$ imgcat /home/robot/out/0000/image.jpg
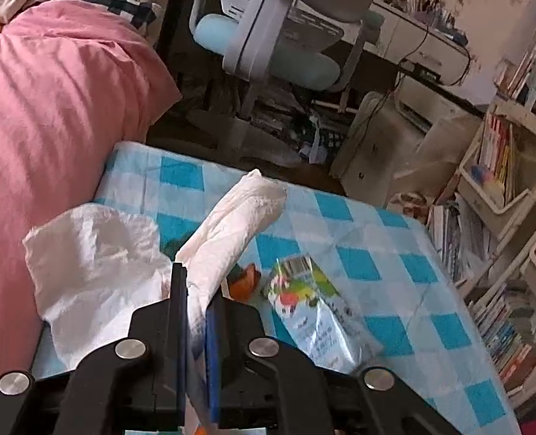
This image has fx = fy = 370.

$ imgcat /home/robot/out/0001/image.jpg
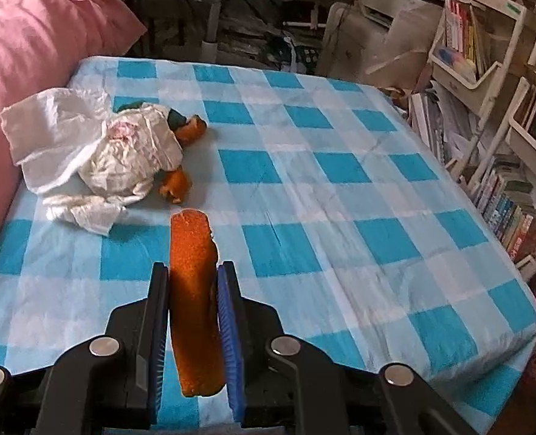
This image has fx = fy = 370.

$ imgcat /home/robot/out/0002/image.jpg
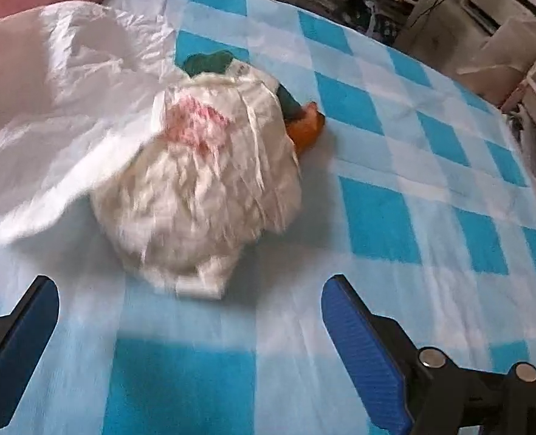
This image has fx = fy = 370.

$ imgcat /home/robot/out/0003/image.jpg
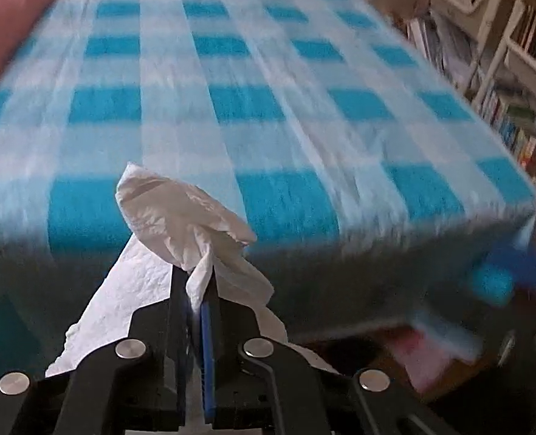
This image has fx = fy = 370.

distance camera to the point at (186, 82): 29.9cm.
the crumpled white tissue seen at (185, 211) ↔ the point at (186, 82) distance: 22.0cm.
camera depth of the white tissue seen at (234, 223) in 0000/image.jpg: 13.0cm.
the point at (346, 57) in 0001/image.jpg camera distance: 132.3cm.
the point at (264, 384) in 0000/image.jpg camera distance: 7.2cm.
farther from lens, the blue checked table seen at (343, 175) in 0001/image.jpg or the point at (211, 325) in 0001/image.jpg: The blue checked table seen at (343, 175) in 0001/image.jpg.
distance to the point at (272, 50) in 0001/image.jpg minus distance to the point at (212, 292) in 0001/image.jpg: 154.0cm.
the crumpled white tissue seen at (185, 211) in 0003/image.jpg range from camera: 11.5cm.
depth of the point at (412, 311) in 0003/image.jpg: 36.0cm.
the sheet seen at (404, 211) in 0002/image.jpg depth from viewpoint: 23.9cm.
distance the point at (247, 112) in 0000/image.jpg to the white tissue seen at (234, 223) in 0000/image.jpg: 98.1cm.
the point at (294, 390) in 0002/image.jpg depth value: 14.5cm.
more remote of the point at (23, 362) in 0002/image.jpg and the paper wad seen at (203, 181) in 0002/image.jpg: The paper wad seen at (203, 181) in 0002/image.jpg.
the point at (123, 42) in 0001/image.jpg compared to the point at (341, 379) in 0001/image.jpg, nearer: The point at (341, 379) in 0001/image.jpg.
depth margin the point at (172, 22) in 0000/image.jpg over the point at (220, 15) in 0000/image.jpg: 36.3cm.
